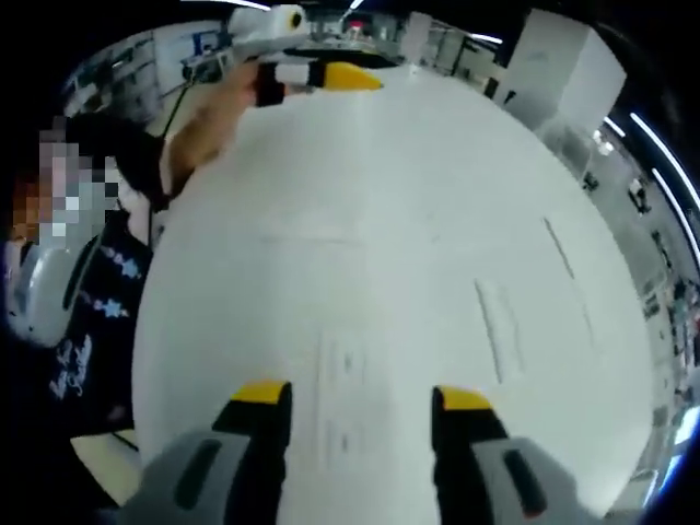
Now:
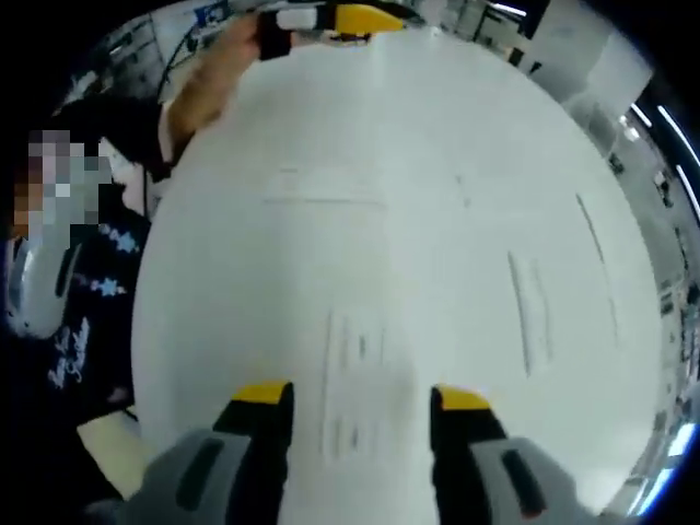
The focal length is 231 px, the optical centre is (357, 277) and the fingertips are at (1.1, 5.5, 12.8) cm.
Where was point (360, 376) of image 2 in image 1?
[347, 389]
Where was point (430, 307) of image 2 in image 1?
[405, 329]
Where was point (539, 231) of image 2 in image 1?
[506, 258]
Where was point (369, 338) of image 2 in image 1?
[353, 356]
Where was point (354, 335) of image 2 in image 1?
[340, 353]
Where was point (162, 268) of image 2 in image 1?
[163, 294]
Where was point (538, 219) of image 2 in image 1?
[505, 247]
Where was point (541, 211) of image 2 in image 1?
[509, 239]
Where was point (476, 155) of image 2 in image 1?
[447, 192]
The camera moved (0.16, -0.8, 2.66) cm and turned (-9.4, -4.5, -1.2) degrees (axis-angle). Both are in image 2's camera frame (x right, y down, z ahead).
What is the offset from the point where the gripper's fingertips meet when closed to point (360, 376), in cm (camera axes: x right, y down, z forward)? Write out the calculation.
Match in image 1: (347, 389)
Lens distortion: too large to triangulate
Depth by eye ≈ 13.1 cm
Right of the camera ≈ 0.2 cm
Down from the camera ≈ 6.0 cm
From the fingertips = (right, down, depth) - fingertips = (0.2, 6.0, 13.1) - (1.1, 5.5, 12.8) = (-0.9, 0.5, 0.3) cm
Between the fingers? yes
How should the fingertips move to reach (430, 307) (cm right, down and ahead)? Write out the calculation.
Match in image 1: (405, 329)
Lens distortion: small
Corrected for the turn = (405, 329) rotated by (9.4, 4.5, 1.2) degrees = (422, 292)
Parallax in y = 292 - 307 = -15 px
Pixels from centre = 292 - 277 = 15 px
Depth = (focal length * move down - pixels from centre * move ahead) / parallax = (231 * (-0.8) - 15 * 2.66) / (-15) = (-184.8 - 39.9) / (-15) = -224.7 / (-15) = 15.0 cm
Right of the camera ≈ 4.9 cm
Down from the camera ≈ 2.0 cm
From the fingertips = (right, down, depth) - fingertips = (4.9, 2.0, 15.0) - (1.1, 5.5, 12.8) = (3.8, -3.5, 2.2) cm
Between the fingers? no
